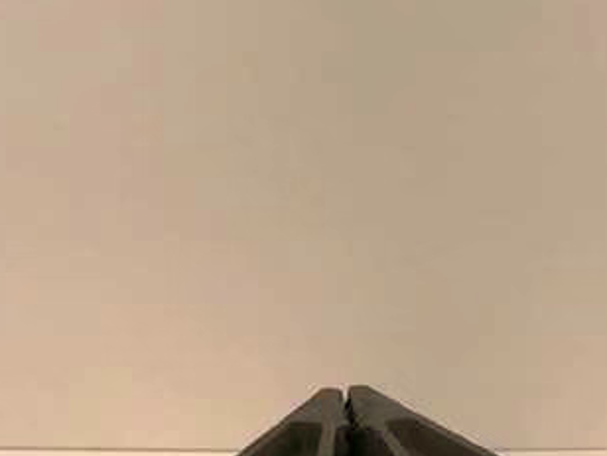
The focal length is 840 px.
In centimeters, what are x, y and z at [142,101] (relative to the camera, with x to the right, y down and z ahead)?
(-10.6, -8.3, 55.8)

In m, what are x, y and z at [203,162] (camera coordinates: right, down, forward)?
(-0.067, -0.043, 0.571)

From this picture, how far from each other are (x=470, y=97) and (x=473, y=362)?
0.640 feet

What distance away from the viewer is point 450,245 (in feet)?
1.902

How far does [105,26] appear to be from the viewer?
54.1 cm

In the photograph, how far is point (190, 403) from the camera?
0.649 meters

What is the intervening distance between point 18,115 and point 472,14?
1.000ft

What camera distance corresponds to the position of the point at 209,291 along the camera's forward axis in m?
0.608

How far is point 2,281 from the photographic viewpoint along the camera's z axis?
620mm

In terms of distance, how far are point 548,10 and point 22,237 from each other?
1.279 ft

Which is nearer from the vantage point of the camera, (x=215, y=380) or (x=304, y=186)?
(x=304, y=186)

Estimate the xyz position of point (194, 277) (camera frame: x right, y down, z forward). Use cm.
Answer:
(-7.9, 3.6, 60.5)

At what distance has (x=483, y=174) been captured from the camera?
0.563 m

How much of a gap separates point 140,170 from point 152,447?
0.234 meters

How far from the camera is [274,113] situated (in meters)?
0.555

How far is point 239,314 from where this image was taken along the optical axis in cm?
61.3

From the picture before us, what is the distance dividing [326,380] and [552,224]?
20.1cm

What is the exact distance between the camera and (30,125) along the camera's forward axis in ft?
1.870
